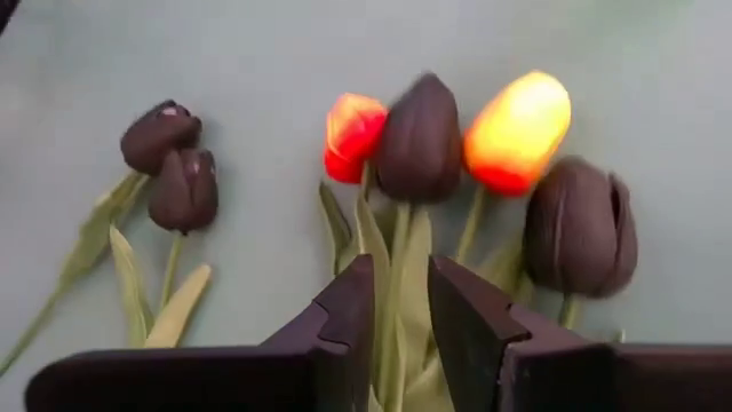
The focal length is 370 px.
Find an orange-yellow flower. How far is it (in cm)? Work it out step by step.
Location: (515, 136)
Endpoints: (486, 184), (550, 76)
Size in the image = √((550 − 486)² + (184 − 76)²) = 126 px
Physical size ≈ 4.5 cm
Distance from the camera = focal length × physical size / size in the image = 370 × 4.5 / 126 = 13.2 cm
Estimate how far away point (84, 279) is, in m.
0.250
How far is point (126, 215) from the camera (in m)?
0.240
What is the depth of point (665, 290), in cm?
12.4
